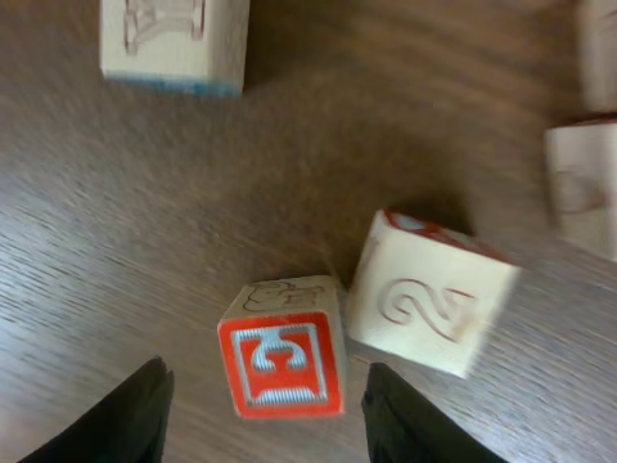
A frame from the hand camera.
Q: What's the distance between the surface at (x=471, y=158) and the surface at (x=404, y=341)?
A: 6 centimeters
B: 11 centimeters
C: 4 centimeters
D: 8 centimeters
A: A
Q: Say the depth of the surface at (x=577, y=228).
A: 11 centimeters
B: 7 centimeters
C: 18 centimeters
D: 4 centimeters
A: A
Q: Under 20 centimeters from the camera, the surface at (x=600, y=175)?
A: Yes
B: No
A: A
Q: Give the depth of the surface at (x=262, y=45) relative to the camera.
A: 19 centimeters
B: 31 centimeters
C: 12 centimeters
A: C
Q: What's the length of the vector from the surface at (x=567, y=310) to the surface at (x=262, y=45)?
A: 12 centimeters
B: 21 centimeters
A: A
